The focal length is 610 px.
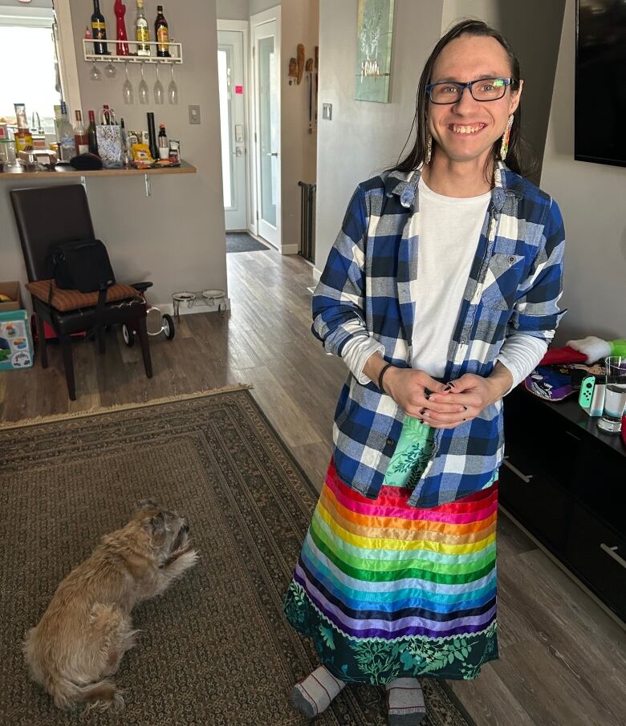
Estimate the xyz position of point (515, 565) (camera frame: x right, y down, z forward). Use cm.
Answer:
(71, 71, 213)

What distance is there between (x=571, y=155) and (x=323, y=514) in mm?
1744

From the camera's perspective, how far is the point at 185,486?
2.50 meters

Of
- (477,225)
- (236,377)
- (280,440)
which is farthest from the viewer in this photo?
(236,377)

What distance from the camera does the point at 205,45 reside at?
12.9 ft

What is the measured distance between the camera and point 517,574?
6.85 feet

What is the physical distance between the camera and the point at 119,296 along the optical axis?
3.27 meters

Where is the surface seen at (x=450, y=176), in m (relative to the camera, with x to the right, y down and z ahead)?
(0.25, -0.34, 1.13)

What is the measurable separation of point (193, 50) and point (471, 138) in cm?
345

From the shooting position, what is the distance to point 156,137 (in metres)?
3.91

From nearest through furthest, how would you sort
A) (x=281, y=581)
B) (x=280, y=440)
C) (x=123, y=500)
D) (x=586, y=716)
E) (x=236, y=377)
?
(x=586, y=716)
(x=281, y=581)
(x=123, y=500)
(x=280, y=440)
(x=236, y=377)

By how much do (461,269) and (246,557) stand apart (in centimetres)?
140

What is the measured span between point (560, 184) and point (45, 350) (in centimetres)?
287

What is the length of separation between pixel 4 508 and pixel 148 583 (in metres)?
0.85

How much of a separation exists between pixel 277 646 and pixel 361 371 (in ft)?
3.41

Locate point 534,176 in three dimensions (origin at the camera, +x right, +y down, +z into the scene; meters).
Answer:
(1.03, -0.87, 2.84)

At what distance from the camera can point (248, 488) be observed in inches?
97.8

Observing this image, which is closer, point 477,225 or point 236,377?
point 477,225

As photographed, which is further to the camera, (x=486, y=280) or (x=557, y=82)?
(x=557, y=82)

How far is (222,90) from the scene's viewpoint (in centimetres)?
639

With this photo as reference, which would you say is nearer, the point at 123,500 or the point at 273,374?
the point at 123,500

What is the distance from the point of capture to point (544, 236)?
1141 millimetres

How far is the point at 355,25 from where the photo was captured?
386cm
